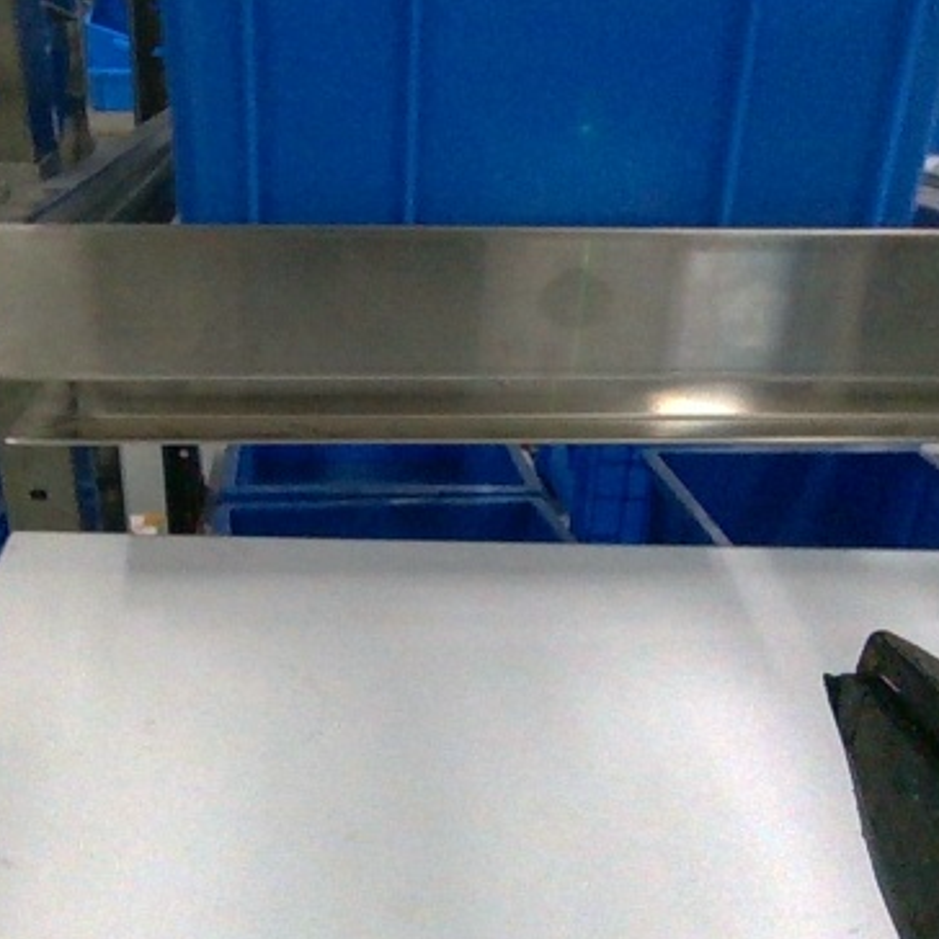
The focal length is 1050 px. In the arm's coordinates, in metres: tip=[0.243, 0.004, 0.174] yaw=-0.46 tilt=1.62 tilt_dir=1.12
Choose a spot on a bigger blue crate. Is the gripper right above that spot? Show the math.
Bigger blue crate: pixel (617, 27)
Where the gripper would land: below the image
Gap right in the image ≈ 0.112 m
Gap up in the image ≈ 0.379 m
Image right, in the arm's axes = (cos(yaw), sin(yaw)) = (cos(-0.46), sin(-0.46)) = (0.896, -0.444)
Image up, in the arm's axes = (-sin(yaw), cos(yaw)) = (0.444, 0.896)
Move = gap right · image right + gap up · image up = 0.112 · (0.896, -0.444) + 0.379 · (0.444, 0.896) = (0.269, 0.290) m
Target = tip + move = (0.243, 0.004) + (0.269, 0.290) = (0.512, 0.294) m
Distance to move = √(0.269² + 0.290²) = 0.396 m
Lined up (within 0.02 m)? 0.396 ≥ 0.02, so no
